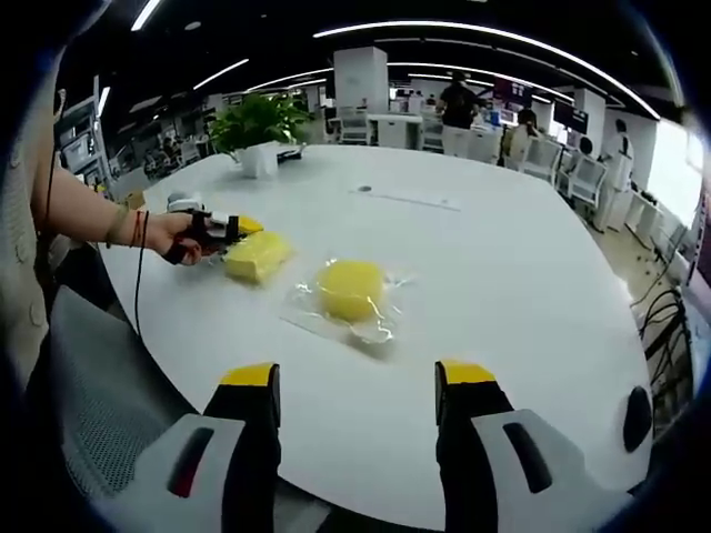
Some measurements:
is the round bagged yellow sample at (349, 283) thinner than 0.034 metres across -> no
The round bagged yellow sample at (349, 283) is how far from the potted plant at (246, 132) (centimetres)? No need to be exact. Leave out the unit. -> 68
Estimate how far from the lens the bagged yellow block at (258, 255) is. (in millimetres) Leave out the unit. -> 335
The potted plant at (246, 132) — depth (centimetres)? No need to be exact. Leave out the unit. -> 63
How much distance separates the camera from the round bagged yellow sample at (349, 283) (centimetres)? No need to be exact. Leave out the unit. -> 29
